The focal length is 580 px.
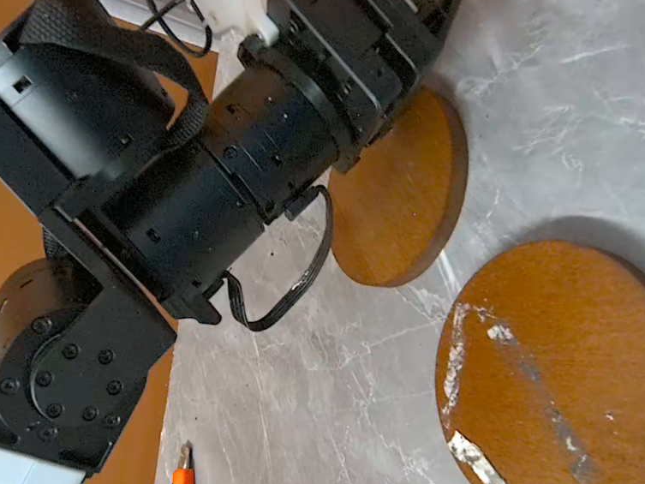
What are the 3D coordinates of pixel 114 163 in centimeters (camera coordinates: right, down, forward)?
(-7.7, -2.7, 21.2)

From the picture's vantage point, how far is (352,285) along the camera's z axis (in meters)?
0.364

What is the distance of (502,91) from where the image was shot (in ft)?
0.956

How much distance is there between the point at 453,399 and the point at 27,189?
20.0 cm

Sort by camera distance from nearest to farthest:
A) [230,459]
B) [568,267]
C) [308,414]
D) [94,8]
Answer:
1. [94,8]
2. [568,267]
3. [308,414]
4. [230,459]

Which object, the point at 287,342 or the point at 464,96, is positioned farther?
the point at 287,342

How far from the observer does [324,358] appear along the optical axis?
379 millimetres

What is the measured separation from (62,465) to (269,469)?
0.218m

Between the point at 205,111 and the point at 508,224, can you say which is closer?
the point at 205,111

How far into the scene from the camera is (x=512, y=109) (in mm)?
285

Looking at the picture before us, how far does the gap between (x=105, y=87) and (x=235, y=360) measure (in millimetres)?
315

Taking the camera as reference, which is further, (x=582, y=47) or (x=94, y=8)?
(x=582, y=47)

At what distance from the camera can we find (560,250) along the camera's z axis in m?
0.238

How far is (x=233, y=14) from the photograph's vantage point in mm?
273

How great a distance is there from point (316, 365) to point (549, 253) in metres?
0.188

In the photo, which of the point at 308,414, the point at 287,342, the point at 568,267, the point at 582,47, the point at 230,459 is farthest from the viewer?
the point at 230,459

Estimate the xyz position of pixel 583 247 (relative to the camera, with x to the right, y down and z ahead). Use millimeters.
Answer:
(101, 3, 231)

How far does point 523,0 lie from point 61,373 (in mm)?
259

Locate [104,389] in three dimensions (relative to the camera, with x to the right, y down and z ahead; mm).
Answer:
(-87, 55, 219)

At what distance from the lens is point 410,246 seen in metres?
0.311

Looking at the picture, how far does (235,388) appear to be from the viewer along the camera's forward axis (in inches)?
18.87

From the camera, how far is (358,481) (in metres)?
0.332

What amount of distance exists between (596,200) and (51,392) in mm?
226
